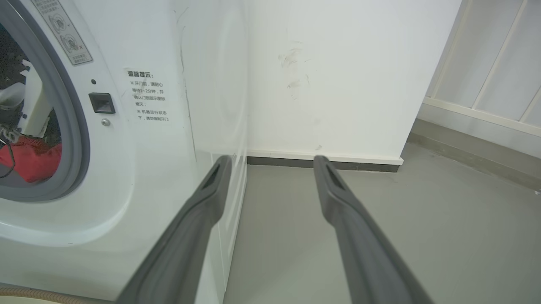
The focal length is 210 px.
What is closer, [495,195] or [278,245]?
[278,245]

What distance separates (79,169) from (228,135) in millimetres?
228

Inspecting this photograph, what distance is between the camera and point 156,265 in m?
0.06

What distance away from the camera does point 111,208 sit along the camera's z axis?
29.7 centimetres

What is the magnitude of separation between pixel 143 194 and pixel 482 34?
1.58 meters

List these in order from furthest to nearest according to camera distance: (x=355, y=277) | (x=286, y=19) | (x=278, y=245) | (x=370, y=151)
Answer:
1. (x=370, y=151)
2. (x=286, y=19)
3. (x=278, y=245)
4. (x=355, y=277)

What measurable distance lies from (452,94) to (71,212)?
166.1 centimetres

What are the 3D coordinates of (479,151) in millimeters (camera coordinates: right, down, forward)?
(1117, 18, 1066)

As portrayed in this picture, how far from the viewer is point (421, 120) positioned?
4.334 feet

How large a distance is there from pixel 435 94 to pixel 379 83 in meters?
0.71

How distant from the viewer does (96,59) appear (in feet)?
0.64

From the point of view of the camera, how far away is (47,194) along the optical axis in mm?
292

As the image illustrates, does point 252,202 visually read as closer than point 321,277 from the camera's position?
No

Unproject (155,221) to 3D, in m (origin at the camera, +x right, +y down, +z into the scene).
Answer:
(-0.156, 0.101, 0.282)

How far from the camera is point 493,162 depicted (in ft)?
3.17

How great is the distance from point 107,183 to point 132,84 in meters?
0.17

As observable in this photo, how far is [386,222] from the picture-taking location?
0.70m

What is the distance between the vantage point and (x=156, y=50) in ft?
0.56

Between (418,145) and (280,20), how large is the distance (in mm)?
1043

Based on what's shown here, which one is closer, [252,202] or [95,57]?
[95,57]

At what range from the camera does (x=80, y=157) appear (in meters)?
0.25

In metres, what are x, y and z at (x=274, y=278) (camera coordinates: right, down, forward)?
(0.013, 0.333, 0.525)

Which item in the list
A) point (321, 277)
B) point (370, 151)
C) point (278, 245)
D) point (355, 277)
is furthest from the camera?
point (370, 151)
